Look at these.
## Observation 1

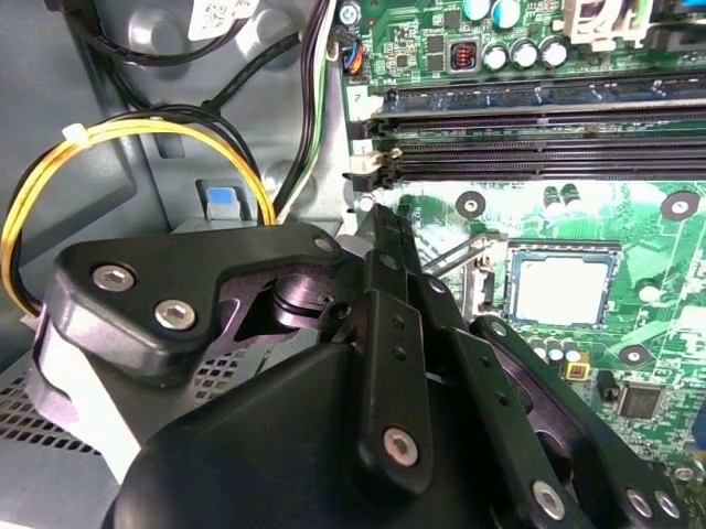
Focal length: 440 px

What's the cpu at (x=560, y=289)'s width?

3.9 cm.

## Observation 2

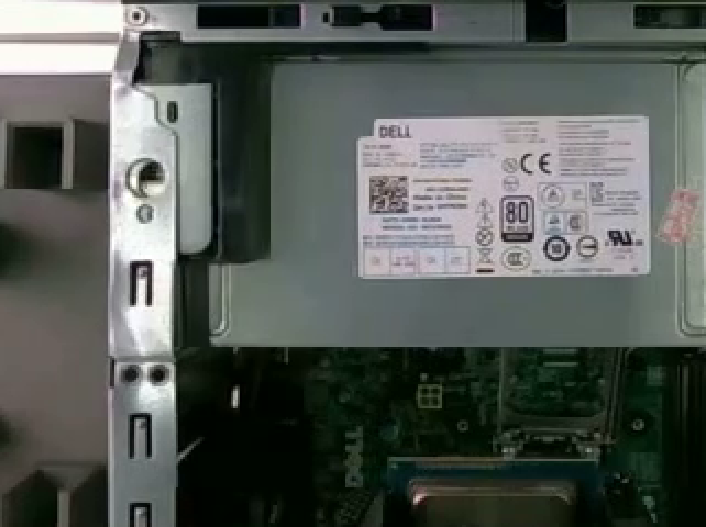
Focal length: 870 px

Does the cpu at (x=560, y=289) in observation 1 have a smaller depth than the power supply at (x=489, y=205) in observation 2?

Yep.

